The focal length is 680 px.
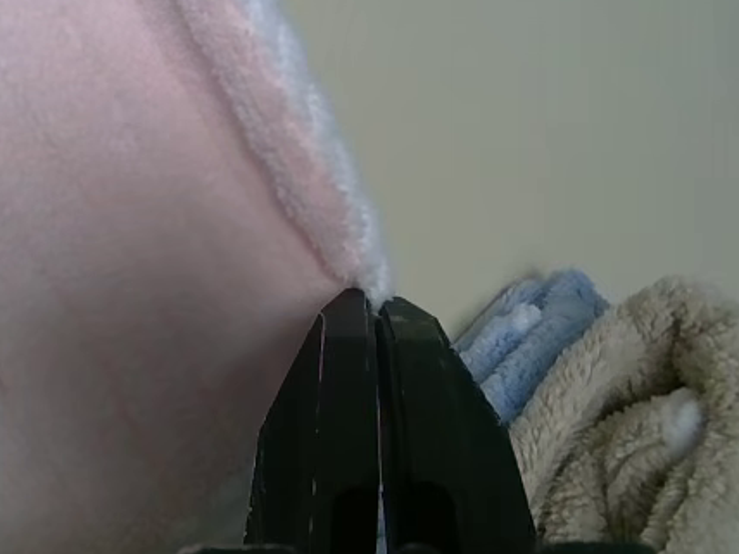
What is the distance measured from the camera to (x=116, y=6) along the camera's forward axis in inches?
4.99

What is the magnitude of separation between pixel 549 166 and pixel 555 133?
0.50 inches

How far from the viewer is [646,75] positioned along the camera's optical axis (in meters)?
0.295

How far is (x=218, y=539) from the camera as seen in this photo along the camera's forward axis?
5.54 inches

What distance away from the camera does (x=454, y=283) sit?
21.2 cm

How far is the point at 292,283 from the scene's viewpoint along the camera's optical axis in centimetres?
14.8

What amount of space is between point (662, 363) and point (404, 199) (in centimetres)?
7.8

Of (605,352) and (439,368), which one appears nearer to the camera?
(439,368)

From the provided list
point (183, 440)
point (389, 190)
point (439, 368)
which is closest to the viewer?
point (439, 368)

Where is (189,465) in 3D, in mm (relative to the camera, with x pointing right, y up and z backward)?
(-37, -39, -137)

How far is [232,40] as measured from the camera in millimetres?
135

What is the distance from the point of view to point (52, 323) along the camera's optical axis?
0.398 ft

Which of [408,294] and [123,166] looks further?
[408,294]

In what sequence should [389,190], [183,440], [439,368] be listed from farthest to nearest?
[389,190]
[183,440]
[439,368]

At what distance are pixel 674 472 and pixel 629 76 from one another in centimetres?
19.5

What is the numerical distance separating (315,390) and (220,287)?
5.0 centimetres

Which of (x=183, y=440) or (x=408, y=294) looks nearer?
(x=183, y=440)

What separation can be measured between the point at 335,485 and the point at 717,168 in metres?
0.321

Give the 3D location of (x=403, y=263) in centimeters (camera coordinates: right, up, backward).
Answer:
(0.9, 0.4, -19.8)

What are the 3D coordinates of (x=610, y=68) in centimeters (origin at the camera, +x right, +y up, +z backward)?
(9.4, 8.2, -27.5)

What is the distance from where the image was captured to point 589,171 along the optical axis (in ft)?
0.864

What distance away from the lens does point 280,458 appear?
8.7 cm
